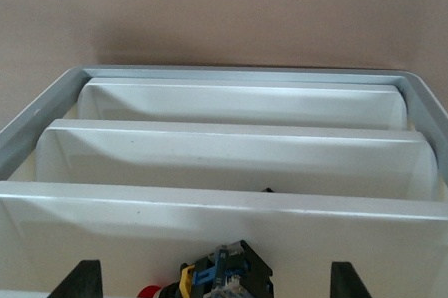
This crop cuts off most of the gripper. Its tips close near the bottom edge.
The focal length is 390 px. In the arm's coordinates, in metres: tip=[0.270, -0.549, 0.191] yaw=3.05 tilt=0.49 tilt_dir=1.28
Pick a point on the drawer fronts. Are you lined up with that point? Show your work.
Drawer fronts: at (250, 148)
Going straight down, the gripper lands at: (217, 283)
Offset right in the image ≈ 0.005 m
Offset up in the image ≈ -0.009 m (measured in the arm's xy plane; from this camera angle, the point appears above the landing spot)
Image right, in the arm's axes = (cos(yaw), sin(yaw)) = (cos(3.05), sin(3.05)) = (-0.996, 0.091)
Image up, in the arm's axes = (-sin(yaw), cos(yaw)) = (-0.091, -0.996)
Move = offset right * image right + offset up * image up = 0.005 * (-0.996, 0.091) + (-0.009) * (-0.091, -0.996) = (-0.004, 0.009) m
Target = tip + move = (0.270, -0.549) + (-0.004, 0.009) = (0.266, -0.540) m
Distance to move = sqrt((-0.004)^2 + 0.009^2) = 0.010 m
Lined up (within 0.02 m)? 0.010 < 0.02, so yes
